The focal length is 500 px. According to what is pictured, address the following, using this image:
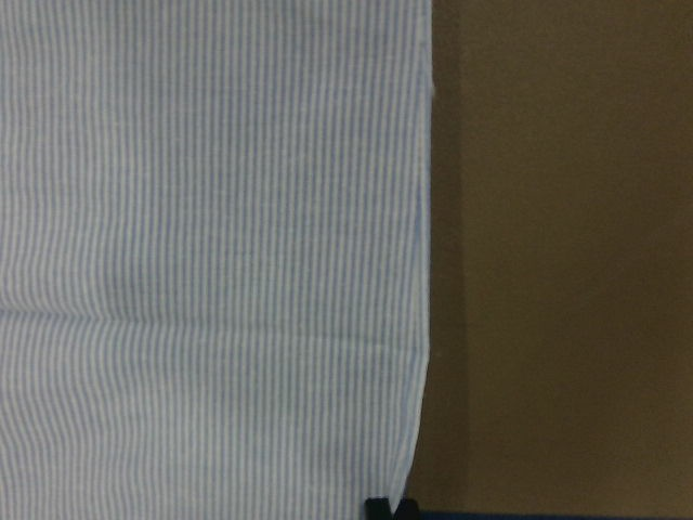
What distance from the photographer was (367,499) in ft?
0.51

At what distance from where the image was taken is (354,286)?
0.15m

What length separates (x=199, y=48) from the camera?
0.472 ft

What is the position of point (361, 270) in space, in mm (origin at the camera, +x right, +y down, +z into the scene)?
(4, 4, 148)

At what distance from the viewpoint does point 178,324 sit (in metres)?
0.15

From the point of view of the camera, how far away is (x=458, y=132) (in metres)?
0.14

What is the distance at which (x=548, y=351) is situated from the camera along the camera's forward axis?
149 millimetres

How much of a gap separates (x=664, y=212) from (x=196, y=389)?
0.483ft

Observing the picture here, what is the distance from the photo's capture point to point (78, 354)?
153mm

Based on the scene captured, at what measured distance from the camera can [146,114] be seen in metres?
0.15

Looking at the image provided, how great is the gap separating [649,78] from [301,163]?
100mm

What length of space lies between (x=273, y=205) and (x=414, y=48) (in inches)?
2.35

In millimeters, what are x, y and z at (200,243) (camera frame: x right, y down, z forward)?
(-44, -5, 150)

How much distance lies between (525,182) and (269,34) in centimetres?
8.4

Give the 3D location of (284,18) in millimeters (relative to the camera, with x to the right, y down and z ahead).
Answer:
(-18, -67, 141)

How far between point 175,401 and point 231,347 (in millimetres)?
25

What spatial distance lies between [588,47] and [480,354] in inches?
3.64

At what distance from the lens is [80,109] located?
148 millimetres
